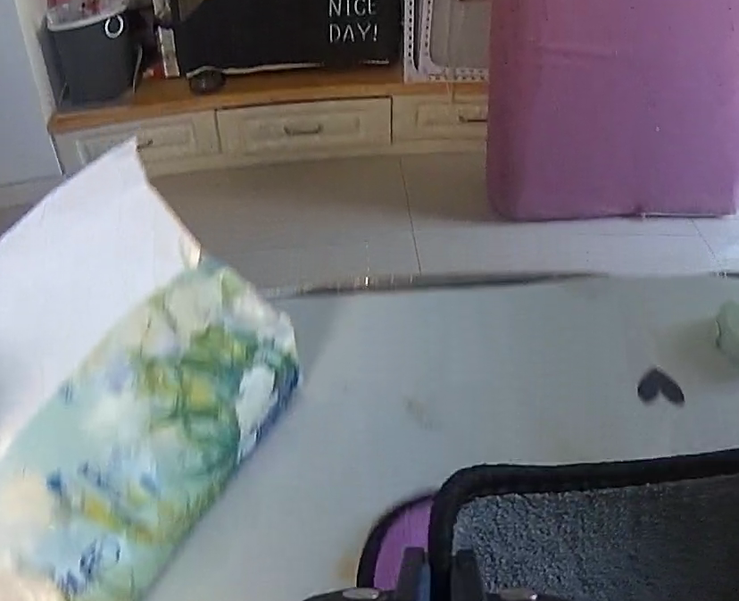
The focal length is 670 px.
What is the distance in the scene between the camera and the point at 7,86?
1642mm

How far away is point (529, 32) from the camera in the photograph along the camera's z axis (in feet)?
4.64

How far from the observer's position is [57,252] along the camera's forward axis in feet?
0.82

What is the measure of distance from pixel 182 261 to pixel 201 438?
0.277ft

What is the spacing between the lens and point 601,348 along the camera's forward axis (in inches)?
14.46

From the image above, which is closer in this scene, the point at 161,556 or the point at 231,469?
the point at 161,556

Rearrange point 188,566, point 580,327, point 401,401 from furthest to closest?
1. point 580,327
2. point 401,401
3. point 188,566

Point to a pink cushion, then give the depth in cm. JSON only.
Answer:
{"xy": [631, 80], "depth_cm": 148.6}

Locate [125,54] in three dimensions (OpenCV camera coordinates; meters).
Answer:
(-0.710, -0.729, 1.753)

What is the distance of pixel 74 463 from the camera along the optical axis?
231mm

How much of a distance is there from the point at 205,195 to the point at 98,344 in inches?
64.36

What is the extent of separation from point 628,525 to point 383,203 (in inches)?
61.14

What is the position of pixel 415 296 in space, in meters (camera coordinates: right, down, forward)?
(0.027, -0.002, 0.402)

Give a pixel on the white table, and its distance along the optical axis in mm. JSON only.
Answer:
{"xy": [533, 348], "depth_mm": 369}

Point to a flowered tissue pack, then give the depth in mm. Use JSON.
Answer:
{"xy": [131, 455], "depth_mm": 245}

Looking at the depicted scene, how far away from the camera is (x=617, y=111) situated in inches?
60.33

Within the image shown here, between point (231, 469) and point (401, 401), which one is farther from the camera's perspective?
point (401, 401)

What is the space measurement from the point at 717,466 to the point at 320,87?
1656 millimetres

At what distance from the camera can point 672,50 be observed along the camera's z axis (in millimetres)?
1444

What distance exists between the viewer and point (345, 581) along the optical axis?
27.0cm
